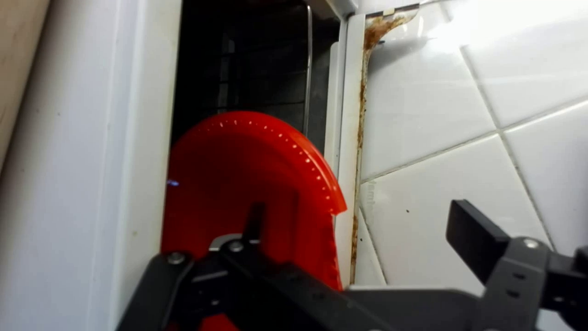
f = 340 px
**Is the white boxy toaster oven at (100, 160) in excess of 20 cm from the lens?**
no

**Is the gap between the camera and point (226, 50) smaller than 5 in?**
no

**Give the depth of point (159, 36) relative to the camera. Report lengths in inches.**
4.4 in

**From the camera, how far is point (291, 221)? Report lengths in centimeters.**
19.9 cm

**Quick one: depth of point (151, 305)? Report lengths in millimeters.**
88 mm

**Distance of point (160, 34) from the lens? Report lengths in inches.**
4.4 in

